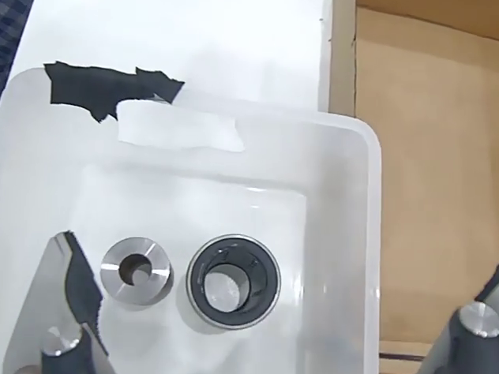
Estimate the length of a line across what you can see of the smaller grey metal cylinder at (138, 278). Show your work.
Real size ≈ 4.0 cm
Edge pixels: (120, 242), (151, 303)
Size in pixels = √((151 - 120)² + (303 - 242)²) = 68 px
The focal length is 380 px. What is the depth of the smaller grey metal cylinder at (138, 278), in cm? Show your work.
Depth = focal length × real size / size in pixels = 380 × 4.0 / 68 = 22.4 cm
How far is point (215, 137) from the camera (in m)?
0.235
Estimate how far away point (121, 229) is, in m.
0.269
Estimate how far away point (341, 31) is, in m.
0.313
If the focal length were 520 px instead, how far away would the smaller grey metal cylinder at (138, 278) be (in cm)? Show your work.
Depth = focal length × real size / size in pixels = 520 × 4.0 / 68 = 30.6 cm
